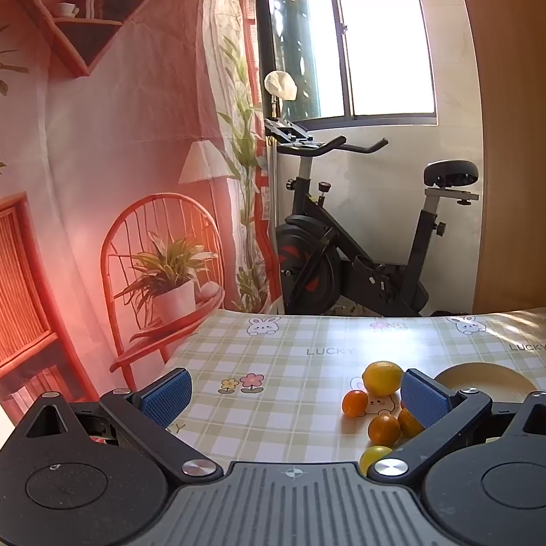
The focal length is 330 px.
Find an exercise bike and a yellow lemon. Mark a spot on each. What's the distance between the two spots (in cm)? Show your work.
Exercise bike: pixel (312, 240), depth ≈ 141.3 cm
Yellow lemon: pixel (382, 377), depth ≈ 45.4 cm
Gap in the image plane ≈ 35.8 cm
Depth gap = 141.3 - 45.4 = 95.9 cm
Distance = sqrt(gap in the image plane^2 + depth gap^2) = sqrt(35.8^2 + 95.9^2) = 102.4 cm
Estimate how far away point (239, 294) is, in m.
1.13
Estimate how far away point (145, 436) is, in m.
0.07
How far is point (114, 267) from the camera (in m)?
0.65
